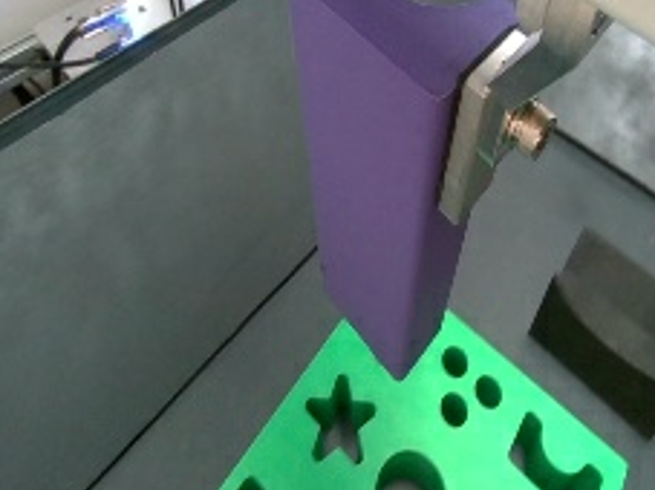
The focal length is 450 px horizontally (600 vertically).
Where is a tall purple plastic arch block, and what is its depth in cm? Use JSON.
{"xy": [382, 73], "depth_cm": 11.6}
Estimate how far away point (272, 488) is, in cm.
33.0
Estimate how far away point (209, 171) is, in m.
0.431
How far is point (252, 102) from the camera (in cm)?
45.6
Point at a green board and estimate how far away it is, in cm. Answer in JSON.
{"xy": [509, 477], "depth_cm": 33.4}
